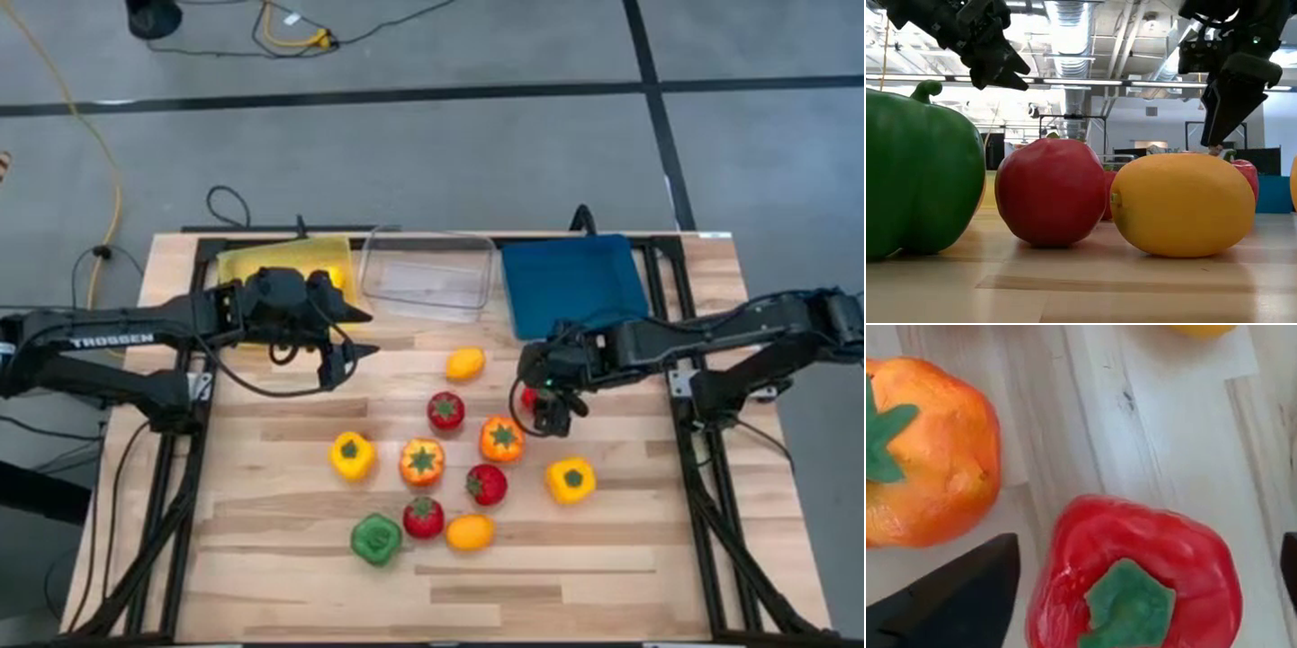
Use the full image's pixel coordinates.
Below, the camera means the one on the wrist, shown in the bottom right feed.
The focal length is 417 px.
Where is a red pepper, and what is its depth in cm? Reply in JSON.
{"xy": [1134, 615], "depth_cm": 12.8}
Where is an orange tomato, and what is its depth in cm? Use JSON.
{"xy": [883, 447], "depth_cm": 13.5}
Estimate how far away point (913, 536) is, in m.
0.146
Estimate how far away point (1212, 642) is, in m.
0.131
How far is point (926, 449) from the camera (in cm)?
13.8
